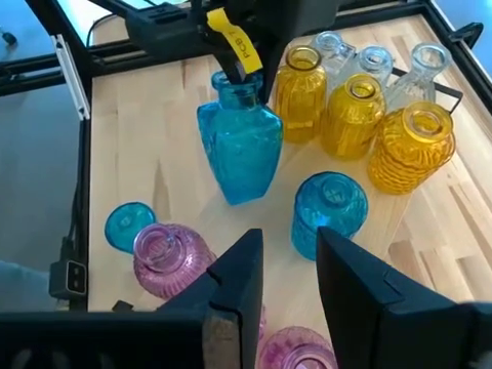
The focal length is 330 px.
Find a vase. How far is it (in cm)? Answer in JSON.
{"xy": [241, 127], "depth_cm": 29.0}
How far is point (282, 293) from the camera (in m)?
0.33
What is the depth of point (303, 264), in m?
0.35
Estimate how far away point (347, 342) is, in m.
0.08
